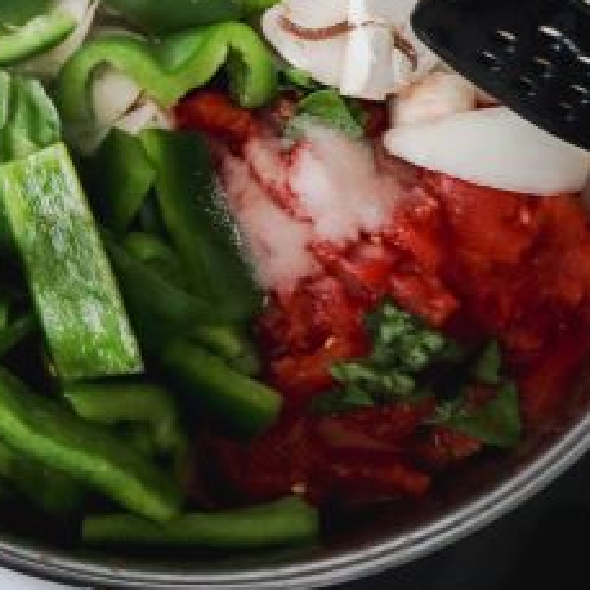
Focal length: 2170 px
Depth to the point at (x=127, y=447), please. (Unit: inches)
It's roughly 23.1 in from the lens.
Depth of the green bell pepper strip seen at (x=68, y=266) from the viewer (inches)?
Close to 23.1 in.
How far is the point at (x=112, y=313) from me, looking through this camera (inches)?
The point at (x=112, y=313) sits about 22.9 in away.
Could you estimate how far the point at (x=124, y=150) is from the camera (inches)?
Around 24.0 in.
